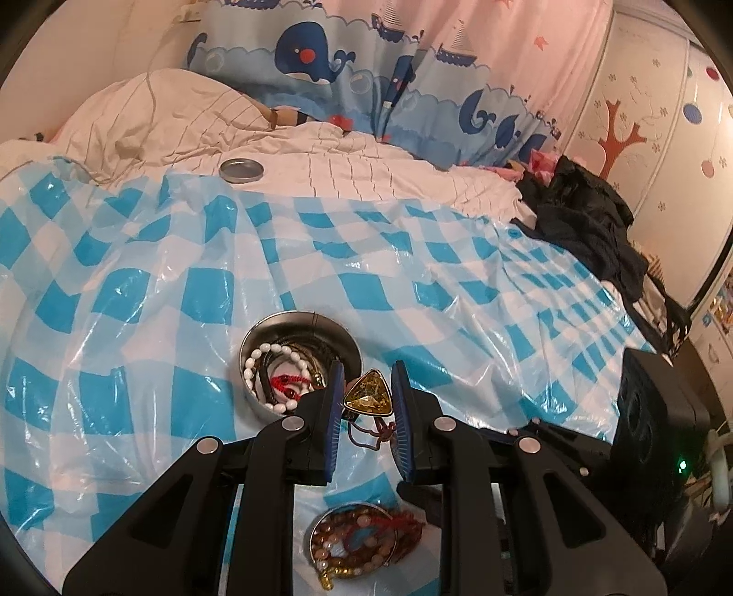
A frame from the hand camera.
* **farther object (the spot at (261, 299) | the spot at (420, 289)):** the spot at (420, 289)
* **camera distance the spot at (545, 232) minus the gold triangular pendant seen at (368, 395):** 25.8 inches
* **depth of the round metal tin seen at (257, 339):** 9.1 inches
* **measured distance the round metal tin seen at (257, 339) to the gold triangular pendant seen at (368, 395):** 5.6 inches
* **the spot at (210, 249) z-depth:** 10.9 inches
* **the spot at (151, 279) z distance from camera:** 8.7 inches
